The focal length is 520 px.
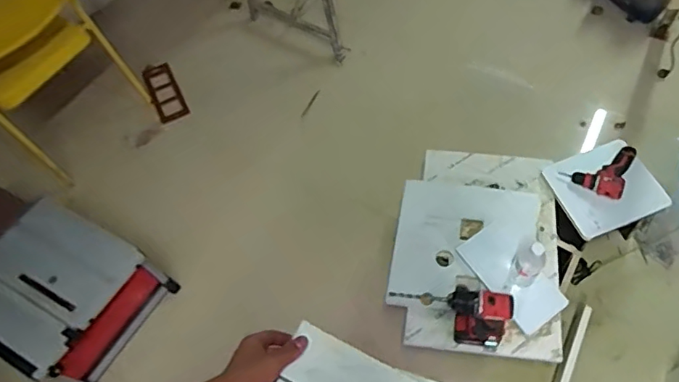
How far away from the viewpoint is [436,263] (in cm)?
138.5

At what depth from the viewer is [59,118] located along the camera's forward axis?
1.863 m

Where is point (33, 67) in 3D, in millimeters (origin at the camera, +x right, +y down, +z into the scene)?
(-872, -370, 1627)

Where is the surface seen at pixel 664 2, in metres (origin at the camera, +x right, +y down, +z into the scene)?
(1.272, -0.735, 1.800)

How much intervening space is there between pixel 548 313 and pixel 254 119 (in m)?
1.285

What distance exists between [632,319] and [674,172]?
1.639ft

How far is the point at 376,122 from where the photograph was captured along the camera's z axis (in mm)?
2418

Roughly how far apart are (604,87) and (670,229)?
874 millimetres

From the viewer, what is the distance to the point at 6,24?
1.360 meters

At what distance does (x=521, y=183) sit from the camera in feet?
4.798

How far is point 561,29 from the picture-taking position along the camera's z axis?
2139 mm

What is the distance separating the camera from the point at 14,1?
1343 mm

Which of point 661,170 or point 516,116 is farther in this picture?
point 516,116

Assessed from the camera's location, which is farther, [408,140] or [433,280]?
[408,140]

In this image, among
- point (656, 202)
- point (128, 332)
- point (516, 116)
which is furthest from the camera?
point (516, 116)

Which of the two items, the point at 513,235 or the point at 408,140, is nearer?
the point at 513,235

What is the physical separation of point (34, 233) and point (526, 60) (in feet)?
6.435

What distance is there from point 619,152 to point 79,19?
1.644m

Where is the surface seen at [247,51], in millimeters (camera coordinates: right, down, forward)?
(-337, -537, 2003)

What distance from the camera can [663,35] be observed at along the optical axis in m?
1.842

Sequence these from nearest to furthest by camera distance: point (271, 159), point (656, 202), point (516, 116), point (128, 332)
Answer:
point (656, 202) < point (128, 332) < point (271, 159) < point (516, 116)

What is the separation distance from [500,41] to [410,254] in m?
1.370

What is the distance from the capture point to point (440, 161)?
1530mm
